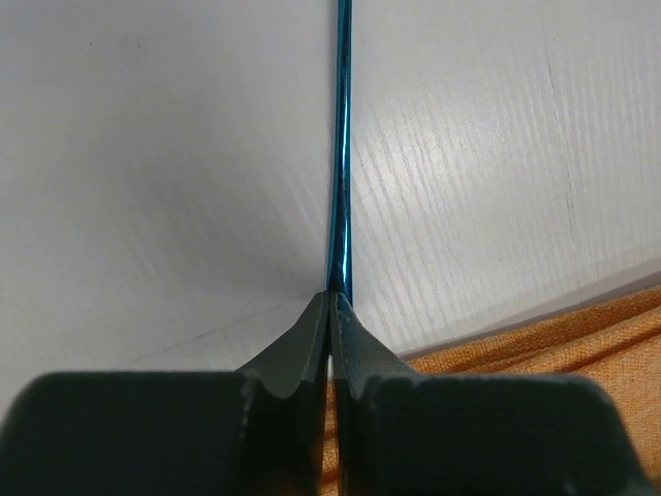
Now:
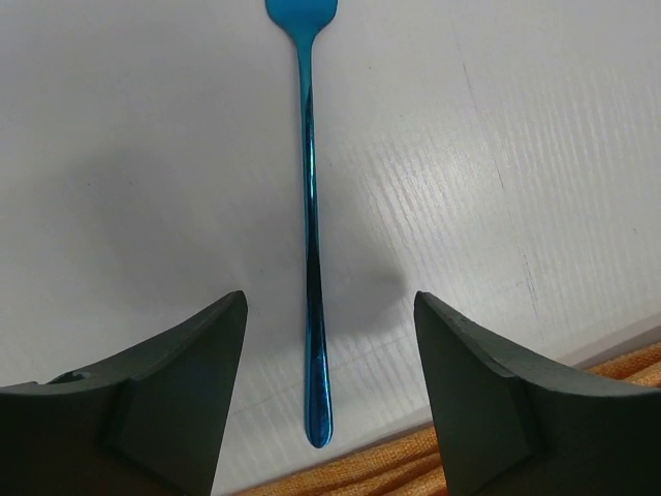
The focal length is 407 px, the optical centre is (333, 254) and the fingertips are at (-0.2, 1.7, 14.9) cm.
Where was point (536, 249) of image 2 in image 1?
[580, 160]
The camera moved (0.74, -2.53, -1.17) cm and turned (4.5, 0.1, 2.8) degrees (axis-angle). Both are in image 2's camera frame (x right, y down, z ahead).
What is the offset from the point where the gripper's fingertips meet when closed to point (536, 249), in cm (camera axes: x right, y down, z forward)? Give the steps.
Same point in image 1: (580, 160)
Lens distortion: small
Without the rotation = (580, 160) rotated by (-4.5, -0.1, -2.8) degrees = (571, 182)
Shift in y = 182 − 249 = -67 px
Pixels from centre = 182 − 254 = -72 px
Depth = (focal length × move down − pixels from centre × move ahead) / shift = (407 × (-2.53) − (-72) × (-1.17)) / (-67) = (-1029.71 − 84.24) / (-67) = -1113.95 / (-67) = 16.6 cm
Right of the camera = (x − centre x) × depth / focal length = (536 − 333) × 16.6 / 407 = 8.3 cm
Down from the camera = (y − centre y) × depth / focal length = (249 − 254) × 16.6 / 407 = -0.2 cm
From the fingertips = (right, down, depth) − fingertips = (8.3, -0.2, 16.6) − (-0.2, 1.7, 14.9) = (8.5, -1.9, 1.7) cm
Between the fingers? no
